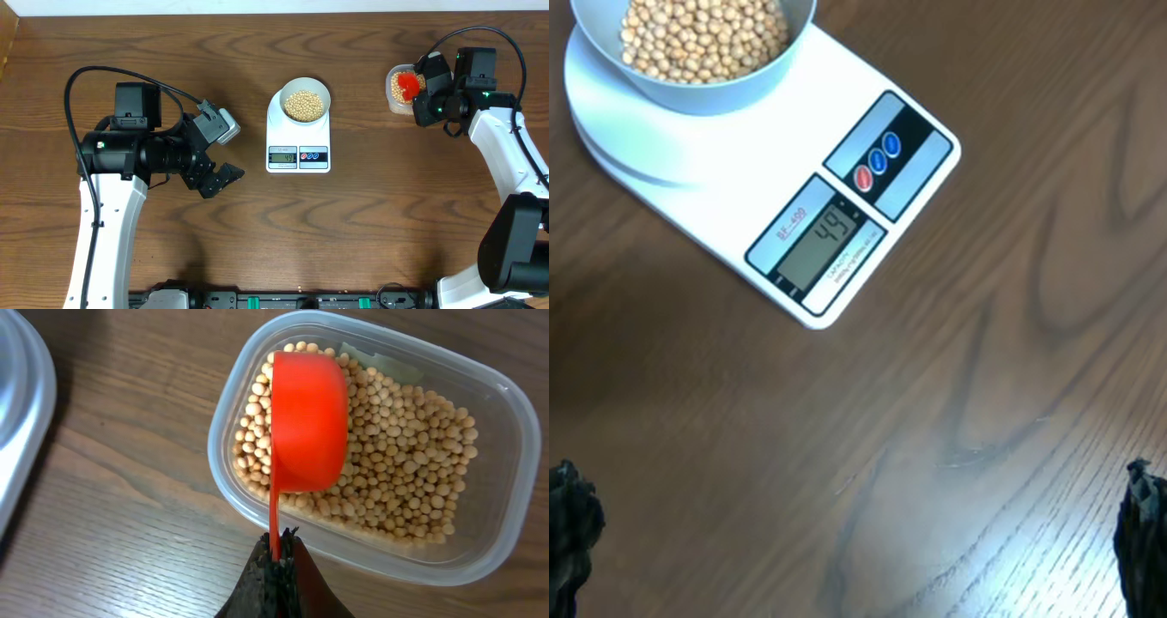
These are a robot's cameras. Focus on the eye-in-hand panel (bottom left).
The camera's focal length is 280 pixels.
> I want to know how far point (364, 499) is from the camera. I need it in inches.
6.8 inches
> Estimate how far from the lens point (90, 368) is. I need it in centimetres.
22.0 centimetres
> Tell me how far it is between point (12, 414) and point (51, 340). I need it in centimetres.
7.7 centimetres
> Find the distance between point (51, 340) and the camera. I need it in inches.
8.8 inches
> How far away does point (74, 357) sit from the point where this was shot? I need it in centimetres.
22.2 centimetres
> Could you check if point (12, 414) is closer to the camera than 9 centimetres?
no
